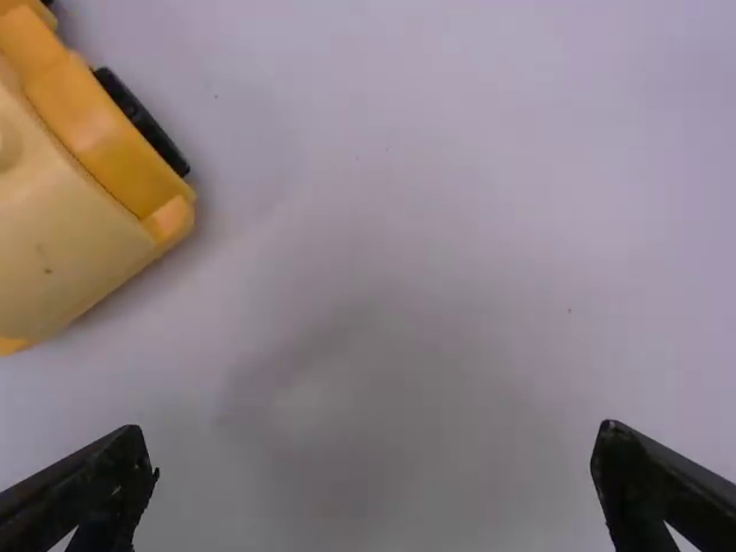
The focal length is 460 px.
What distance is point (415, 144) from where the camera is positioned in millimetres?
123

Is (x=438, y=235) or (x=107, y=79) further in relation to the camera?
(x=438, y=235)

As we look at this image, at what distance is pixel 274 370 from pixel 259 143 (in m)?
0.058

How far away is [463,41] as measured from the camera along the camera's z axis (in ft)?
0.411

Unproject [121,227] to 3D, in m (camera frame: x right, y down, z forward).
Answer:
(-0.045, -0.009, 0.084)

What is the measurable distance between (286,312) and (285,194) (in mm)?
30

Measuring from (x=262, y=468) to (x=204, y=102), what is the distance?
0.095 meters

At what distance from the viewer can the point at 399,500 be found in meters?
0.122

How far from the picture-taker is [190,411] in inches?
4.50

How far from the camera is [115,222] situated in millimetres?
82

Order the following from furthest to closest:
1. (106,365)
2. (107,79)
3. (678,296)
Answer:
1. (678,296)
2. (106,365)
3. (107,79)

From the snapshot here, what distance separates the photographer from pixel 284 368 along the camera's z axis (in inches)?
4.63

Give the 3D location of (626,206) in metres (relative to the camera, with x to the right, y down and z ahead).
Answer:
(0.075, -0.020, 0.132)

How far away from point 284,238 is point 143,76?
0.053m

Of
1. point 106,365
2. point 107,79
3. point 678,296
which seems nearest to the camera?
point 107,79

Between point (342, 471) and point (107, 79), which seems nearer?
point (107, 79)

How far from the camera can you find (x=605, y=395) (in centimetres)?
13.1

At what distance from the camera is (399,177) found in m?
0.122

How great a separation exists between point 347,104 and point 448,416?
0.289ft

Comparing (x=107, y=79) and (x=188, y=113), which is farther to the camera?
(x=188, y=113)

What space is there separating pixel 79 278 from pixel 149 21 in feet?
0.231

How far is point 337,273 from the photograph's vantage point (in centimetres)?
12.0

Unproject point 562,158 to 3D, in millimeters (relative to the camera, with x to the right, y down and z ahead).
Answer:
(55, -33, 129)
